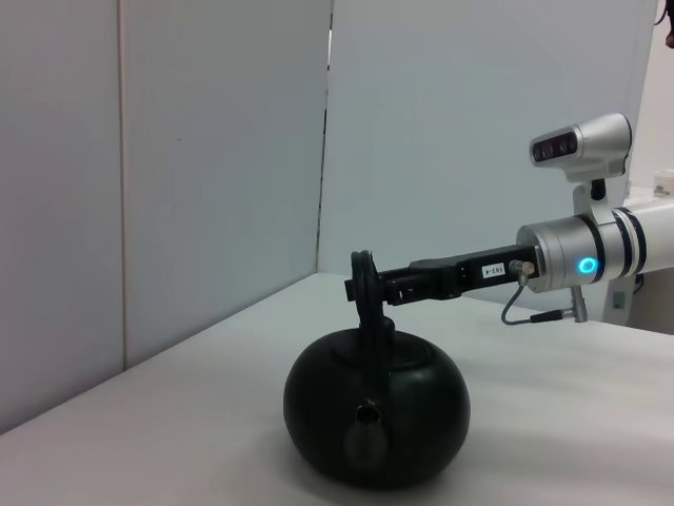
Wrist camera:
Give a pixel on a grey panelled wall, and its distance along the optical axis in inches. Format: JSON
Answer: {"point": [212, 158], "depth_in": 26.6}
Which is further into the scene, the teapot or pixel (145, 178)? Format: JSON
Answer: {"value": "pixel (145, 178)"}
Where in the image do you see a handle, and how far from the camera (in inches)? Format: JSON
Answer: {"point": [368, 306], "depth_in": 16.1}
